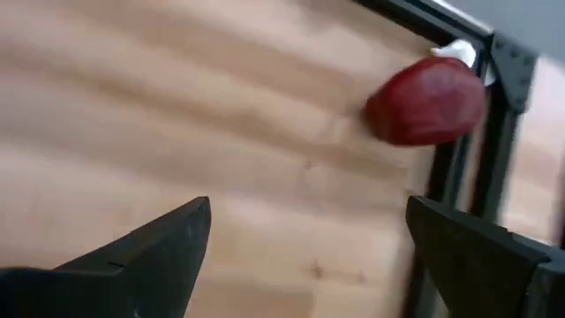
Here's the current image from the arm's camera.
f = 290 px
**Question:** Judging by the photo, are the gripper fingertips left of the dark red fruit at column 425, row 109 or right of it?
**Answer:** left

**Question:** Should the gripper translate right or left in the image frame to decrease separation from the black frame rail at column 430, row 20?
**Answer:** right

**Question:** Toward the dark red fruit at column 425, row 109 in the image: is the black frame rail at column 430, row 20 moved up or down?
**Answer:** down

